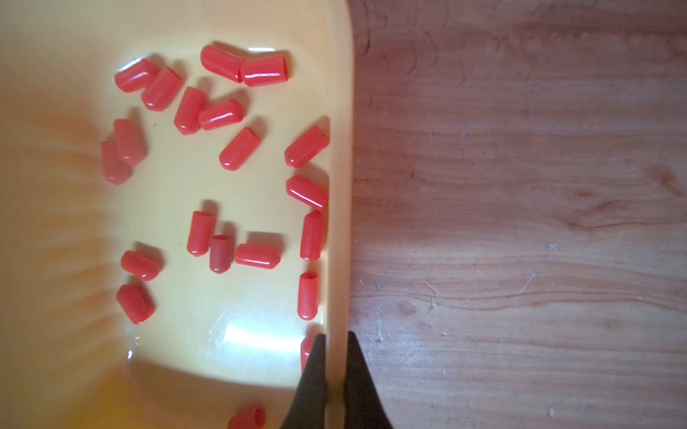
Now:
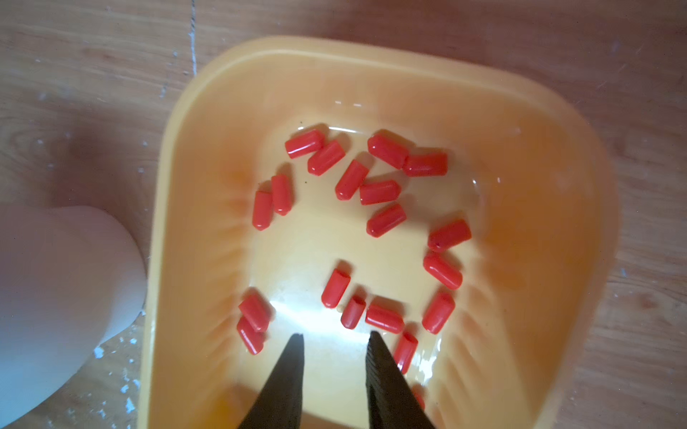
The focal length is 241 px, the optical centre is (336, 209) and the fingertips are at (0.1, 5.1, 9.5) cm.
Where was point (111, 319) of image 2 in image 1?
out of view
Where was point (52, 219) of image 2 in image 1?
out of view
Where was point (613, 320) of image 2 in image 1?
[382, 332]
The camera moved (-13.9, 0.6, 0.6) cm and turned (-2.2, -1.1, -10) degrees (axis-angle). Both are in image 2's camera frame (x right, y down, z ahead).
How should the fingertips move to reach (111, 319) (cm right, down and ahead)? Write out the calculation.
Same point in image 1: out of view, so can't triangulate
Estimated depth ≈ 16.5 cm
Right of the camera ≈ -15.5 cm
Down from the camera ≈ 7.1 cm
Offset = (right, down, depth) − fingertips = (-15.5, 7.1, 16.5) − (0.1, 5.1, 9.5) = (-15.6, 2.0, 7.0) cm
Would the fingertips close on that exact spot? no
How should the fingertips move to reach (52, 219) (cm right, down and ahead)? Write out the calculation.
Same point in image 1: out of view, so can't triangulate
Estimated depth ≈ 15.2 cm
Right of the camera = (x − centre x) × depth / focal length = (52 − 336) × 15.2 / 241 = -17.9 cm
Down from the camera = (y − centre y) × depth / focal length = (219 − 209) × 15.2 / 241 = 0.6 cm
Offset = (right, down, depth) − fingertips = (-17.9, 0.6, 15.2) − (0.1, 5.1, 9.5) = (-18.0, -4.5, 5.7) cm
Would the fingertips close on that exact spot? no
